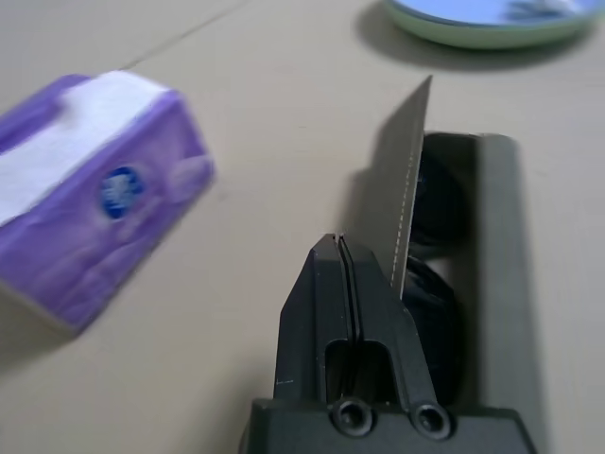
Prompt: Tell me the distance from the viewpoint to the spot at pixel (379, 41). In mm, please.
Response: 326mm.

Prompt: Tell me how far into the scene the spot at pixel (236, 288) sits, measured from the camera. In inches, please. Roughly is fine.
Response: 7in.

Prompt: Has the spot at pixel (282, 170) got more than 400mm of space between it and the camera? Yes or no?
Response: No.

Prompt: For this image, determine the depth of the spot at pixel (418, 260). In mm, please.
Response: 177mm.

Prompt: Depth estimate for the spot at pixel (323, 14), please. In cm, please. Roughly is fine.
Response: 37cm.

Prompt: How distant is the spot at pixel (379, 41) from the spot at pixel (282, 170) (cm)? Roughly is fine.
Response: 18cm.

